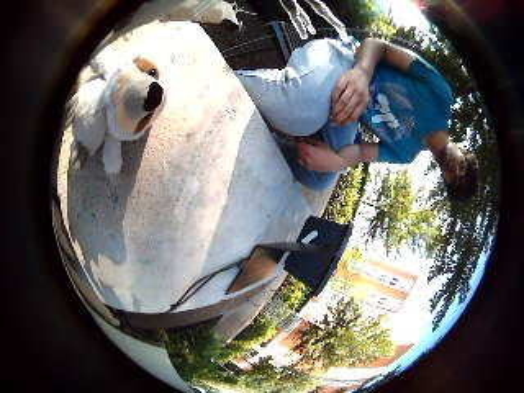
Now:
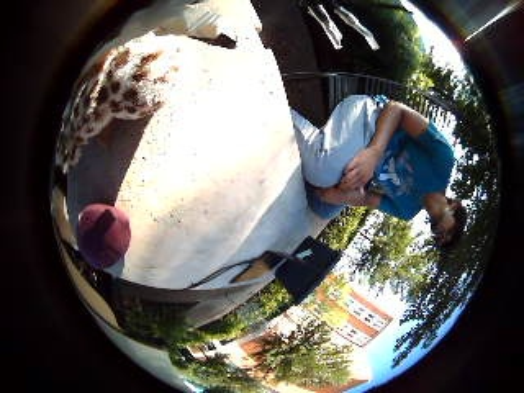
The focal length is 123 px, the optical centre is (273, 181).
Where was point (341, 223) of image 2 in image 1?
[341, 197]
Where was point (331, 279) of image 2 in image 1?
[347, 253]
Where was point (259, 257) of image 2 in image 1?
[248, 256]
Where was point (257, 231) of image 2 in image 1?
[225, 222]
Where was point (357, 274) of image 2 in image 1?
[371, 242]
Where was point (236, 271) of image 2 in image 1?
[225, 278]
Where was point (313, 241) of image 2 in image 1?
[316, 220]
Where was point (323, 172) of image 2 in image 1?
[292, 110]
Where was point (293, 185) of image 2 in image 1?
[257, 143]
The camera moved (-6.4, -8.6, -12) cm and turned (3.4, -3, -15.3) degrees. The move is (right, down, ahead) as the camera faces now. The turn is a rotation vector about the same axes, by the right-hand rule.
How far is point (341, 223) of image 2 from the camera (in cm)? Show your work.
Match in image 1: (341, 197)
Lens distortion: too large to triangulate
Estimated depth ≈ 400.6 cm
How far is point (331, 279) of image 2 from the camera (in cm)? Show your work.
Match in image 1: (347, 253)
Lens distortion: too large to triangulate
Estimated depth ≈ 405.8 cm
